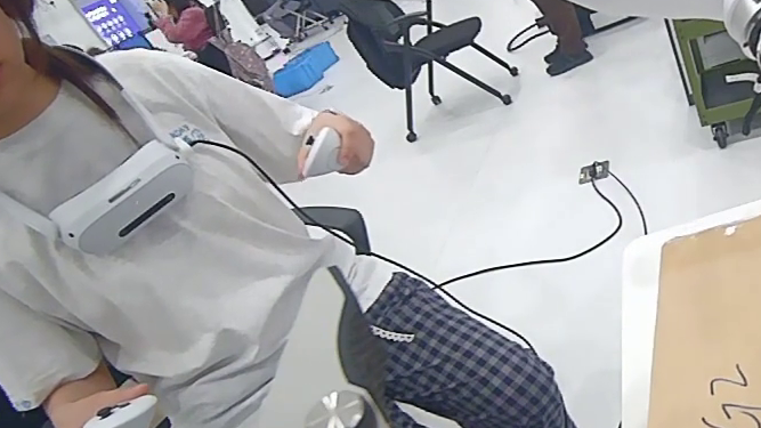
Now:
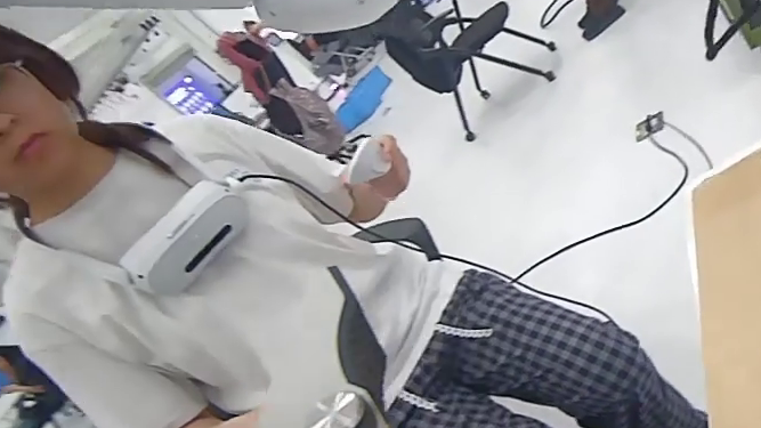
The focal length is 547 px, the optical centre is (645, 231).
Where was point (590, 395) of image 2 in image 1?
[497, 415]
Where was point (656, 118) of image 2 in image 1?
[602, 165]
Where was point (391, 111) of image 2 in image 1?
[331, 90]
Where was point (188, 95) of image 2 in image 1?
[109, 16]
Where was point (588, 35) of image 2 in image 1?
[552, 71]
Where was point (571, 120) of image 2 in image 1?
[518, 145]
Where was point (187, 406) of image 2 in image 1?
[81, 361]
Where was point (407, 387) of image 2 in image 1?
hidden
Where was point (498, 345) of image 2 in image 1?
[416, 352]
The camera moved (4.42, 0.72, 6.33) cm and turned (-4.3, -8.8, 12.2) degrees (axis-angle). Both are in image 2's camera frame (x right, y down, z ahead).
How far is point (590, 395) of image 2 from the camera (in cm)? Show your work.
Same point in image 1: (497, 415)
Lens distortion: small
With the camera's turn undone = (497, 415) rotated by (4.3, 8.8, -12.2) degrees = (622, 384)
Shift in x = 622 − 590 = 32 px
Pixels from centre = 622 − 645 = -23 px
Depth = (focal length × move right − pixels from centre × move ahead) ÷ shift = (547 × 4.42 − (-23) × 6.33) ÷ 32 = (2417.74 − (-145.59)) ÷ 32 = 2563.33 ÷ 32 = 80.1 cm
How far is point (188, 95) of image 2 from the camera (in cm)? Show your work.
Same point in image 1: (109, 16)
Lens distortion: too large to triangulate
Estimated depth ≈ 439.2 cm
